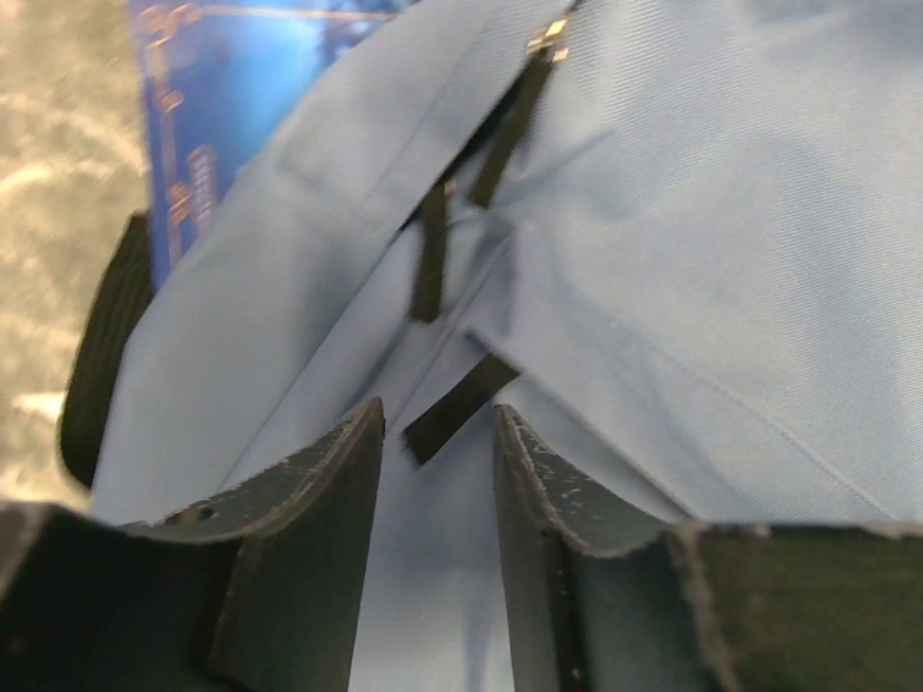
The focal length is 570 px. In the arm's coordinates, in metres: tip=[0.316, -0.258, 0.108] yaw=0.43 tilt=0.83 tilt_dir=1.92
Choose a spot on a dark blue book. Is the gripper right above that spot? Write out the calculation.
Dark blue book: at (218, 87)
Spot straight below the gripper: (435, 411)
Gap right in the image ≈ -0.077 m
Gap up in the image ≈ 0.108 m
Image right, in the arm's axes = (cos(yaw), sin(yaw)) = (cos(0.43), sin(0.43)) = (0.909, 0.417)
Image up, in the arm's axes = (-sin(yaw), cos(yaw)) = (-0.417, 0.909)
Move = gap right · image right + gap up · image up = -0.077 · (0.909, 0.417) + 0.108 · (-0.417, 0.909) = (-0.115, 0.066) m
Target = tip + move = (0.316, -0.258) + (-0.115, 0.066) = (0.201, -0.192) m
Distance to move = √((-0.115)² + 0.066²) = 0.133 m
Lined up (within 0.02 m)? 0.133 ≥ 0.02, so no
